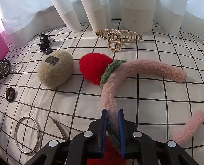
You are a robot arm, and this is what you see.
Input: From where this photo was taken, how far away is the surface at (73, 45)?
1: 70.9cm 2: 26.0cm 3: 42.9cm 4: 15.7cm
Output: 2: 26.0cm
Input: Estimate how far from the lens the surface at (32, 13) is.
1: 3.1cm 2: 29.8cm 3: 14.0cm 4: 6.6cm
Output: 2: 29.8cm
Input: Can you tell me whether the pink fuzzy headband located at (140, 67) or the surface at (203, 54) is closer to the camera?
1: the surface at (203, 54) 2: the pink fuzzy headband located at (140, 67)
Output: 2: the pink fuzzy headband located at (140, 67)
Input: Is the surface at (66, 4) farther from the camera than the surface at (81, 111)?
1: No 2: Yes
Output: 2: Yes
Input: In terms of distance to the camera, which is greater: the surface at (160, 22) or the surface at (54, 78)?
1: the surface at (160, 22) 2: the surface at (54, 78)
Output: 1: the surface at (160, 22)
Input: Depth estimate for the beige fuzzy clip located at (55, 71), please.
1: 17.1cm 2: 30.6cm 3: 9.6cm
Output: 1: 17.1cm
